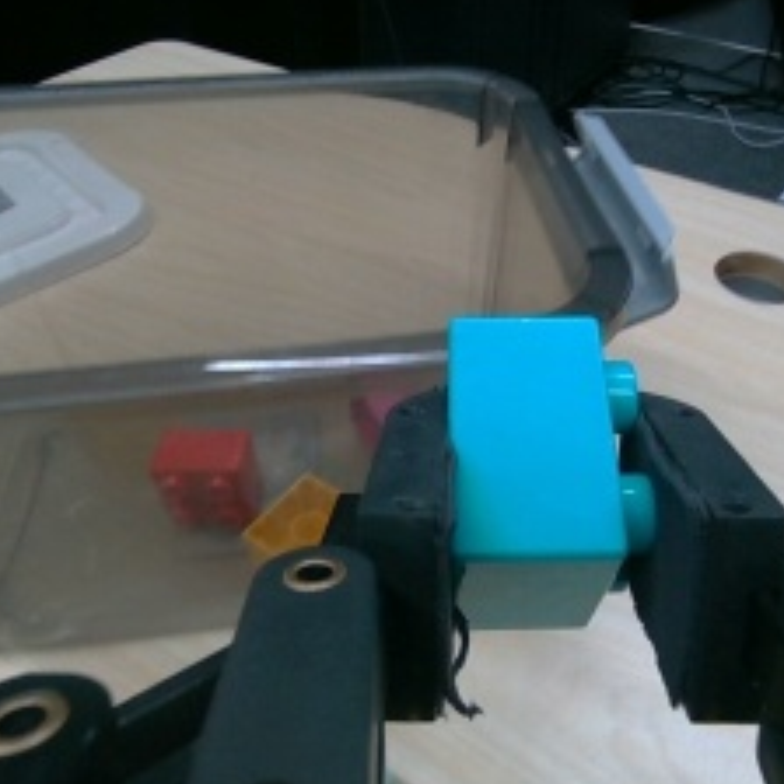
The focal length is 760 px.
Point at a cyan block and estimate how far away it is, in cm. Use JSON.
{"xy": [533, 470], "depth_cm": 9.0}
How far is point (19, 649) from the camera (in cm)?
24.4
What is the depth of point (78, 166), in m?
0.275
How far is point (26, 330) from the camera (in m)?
0.307
